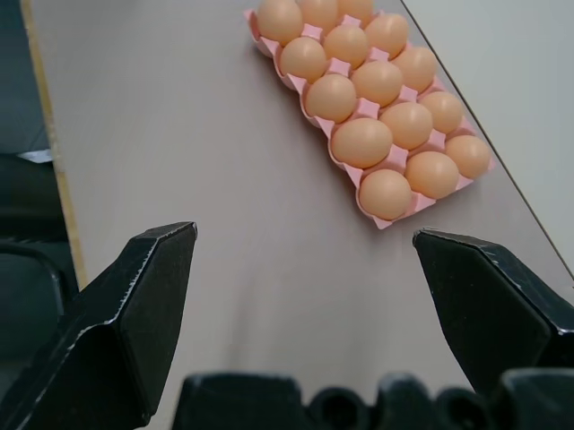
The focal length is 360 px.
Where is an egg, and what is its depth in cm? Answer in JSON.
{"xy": [431, 174], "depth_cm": 27.4}
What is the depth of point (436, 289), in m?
0.09
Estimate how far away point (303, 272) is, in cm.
26.0
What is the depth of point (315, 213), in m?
0.28
